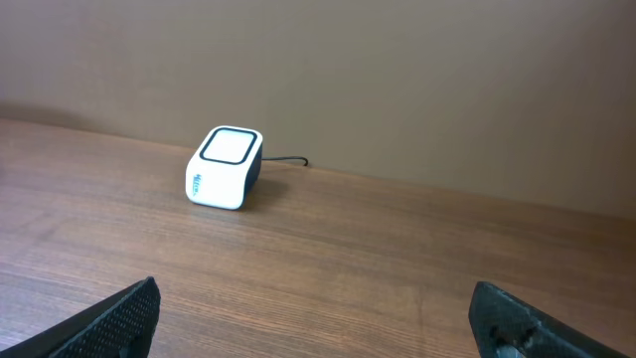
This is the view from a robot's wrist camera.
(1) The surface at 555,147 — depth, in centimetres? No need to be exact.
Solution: 55 cm.
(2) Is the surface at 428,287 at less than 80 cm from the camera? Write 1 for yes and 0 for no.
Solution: 1
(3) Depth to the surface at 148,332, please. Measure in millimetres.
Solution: 89 mm.
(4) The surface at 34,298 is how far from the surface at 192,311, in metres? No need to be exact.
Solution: 0.15 m.
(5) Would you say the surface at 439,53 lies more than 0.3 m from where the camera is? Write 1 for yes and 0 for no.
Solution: 1
